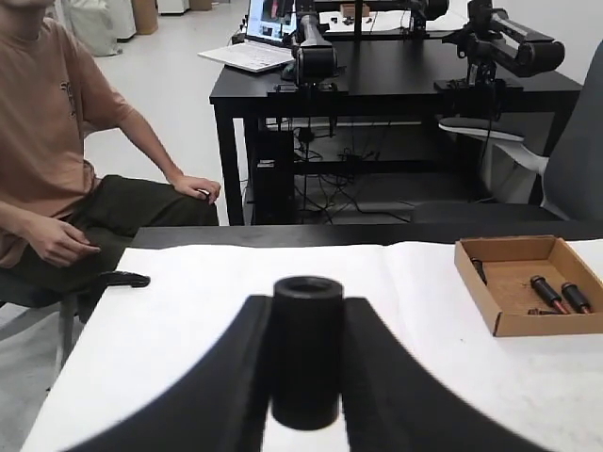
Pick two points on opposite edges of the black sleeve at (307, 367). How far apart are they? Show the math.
True size ≈ 3.6 cm
Endpoints: (307, 276), (307, 430)
Size in the image = 430 - 276 = 154 px
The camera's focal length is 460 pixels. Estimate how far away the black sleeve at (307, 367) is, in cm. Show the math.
Distance = focal length · true size / size in the image = 460 · 3.6 / 154 = 10.8 cm
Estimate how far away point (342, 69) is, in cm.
169.5
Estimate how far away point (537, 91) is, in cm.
144.3
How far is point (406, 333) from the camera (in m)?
0.586
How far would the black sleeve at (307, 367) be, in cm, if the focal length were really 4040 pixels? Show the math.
Distance = focal length · true size / size in the image = 4040 · 3.6 / 154 = 94.4 cm
